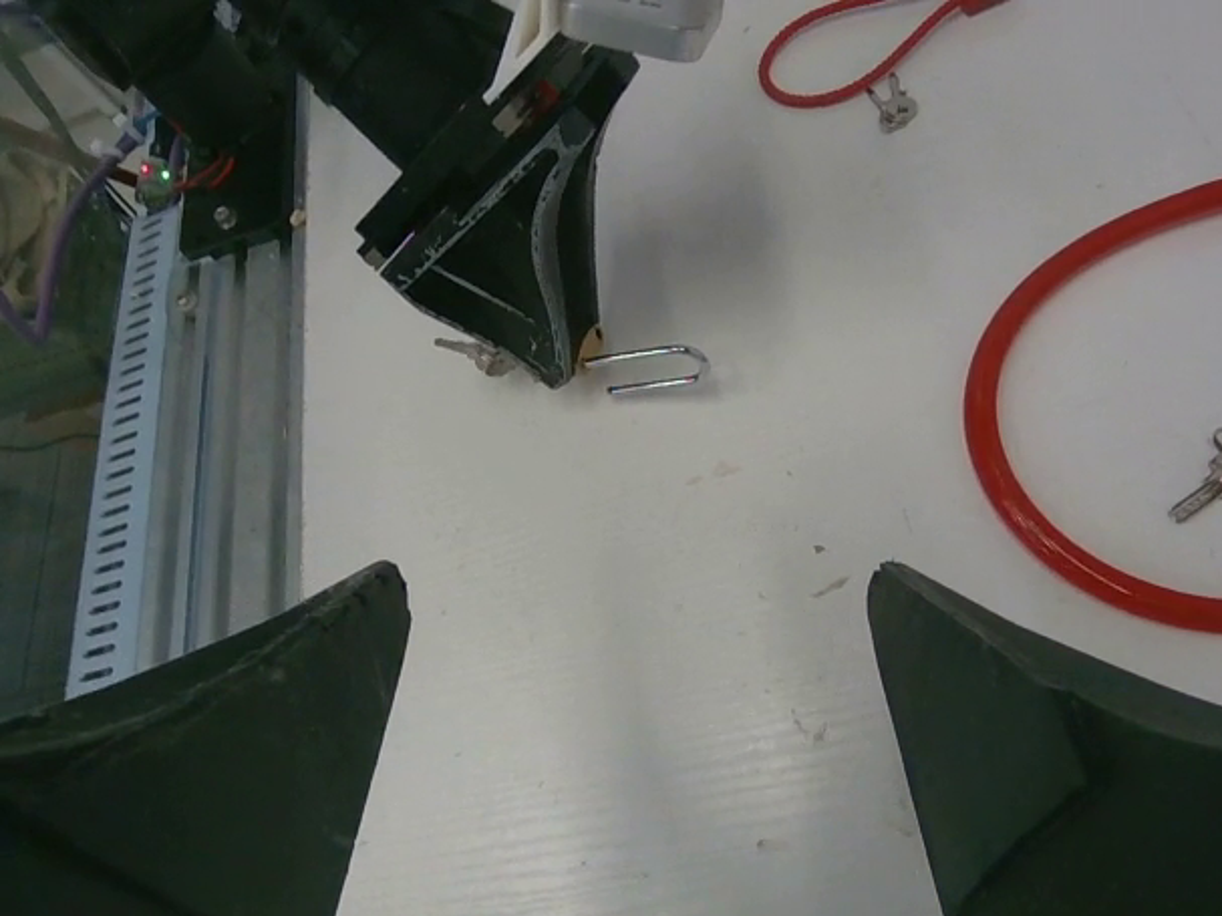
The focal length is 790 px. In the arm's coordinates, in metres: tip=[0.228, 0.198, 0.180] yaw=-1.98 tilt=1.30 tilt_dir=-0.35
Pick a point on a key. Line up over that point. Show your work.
Key: at (896, 109)
Where the gripper would land: (735, 704)
Gap right in the image ≈ 0.093 m
Gap up in the image ≈ 0.281 m
Image right, in the arm's axes = (cos(yaw), sin(yaw)) = (cos(-1.98), sin(-1.98)) = (-0.398, -0.917)
Image up, in the arm's axes = (-sin(yaw), cos(yaw)) = (0.917, -0.398)
Move = gap right · image right + gap up · image up = 0.093 · (-0.398, -0.917) + 0.281 · (0.917, -0.398) = (0.221, -0.197) m
Target = tip + move = (0.228, 0.198) + (0.221, -0.197) = (0.449, 0.001) m
Length of the move = √(0.221² + (-0.197)²) = 0.296 m
Lined up before the move (within 0.02 m)? 0.296 ≥ 0.02, so no
